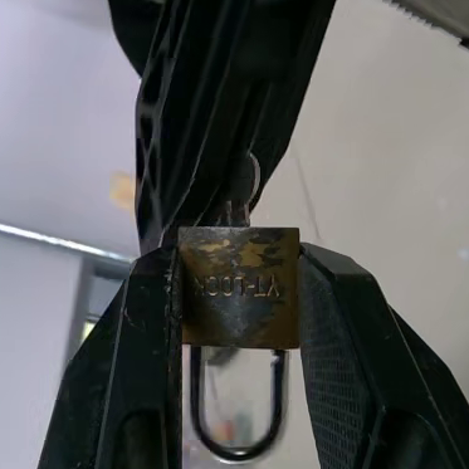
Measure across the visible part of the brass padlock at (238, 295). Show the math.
Physical span ≈ 2.3 cm
Opposite edges: (238, 228), (238, 347)
Span in the image = 347 − 228 = 119 px
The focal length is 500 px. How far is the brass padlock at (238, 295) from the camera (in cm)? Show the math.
Distance from the camera = focal length × physical span ÷ span in the image = 500 × 2.3 ÷ 119 = 9.7 cm
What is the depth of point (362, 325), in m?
0.067
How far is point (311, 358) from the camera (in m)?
0.086
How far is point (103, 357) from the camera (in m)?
0.065
